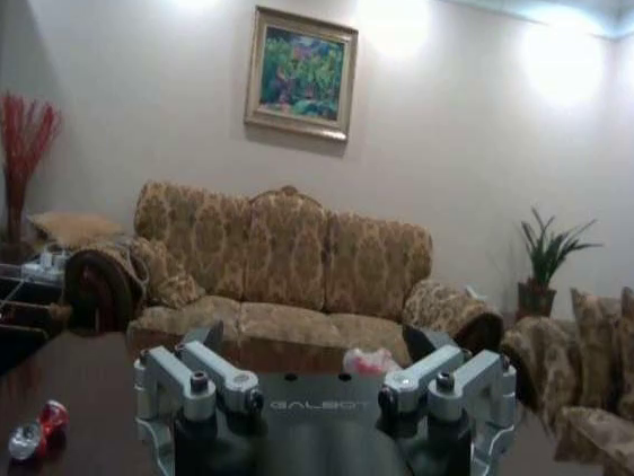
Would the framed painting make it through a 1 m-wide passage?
Yes
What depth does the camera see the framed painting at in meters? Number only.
2.79
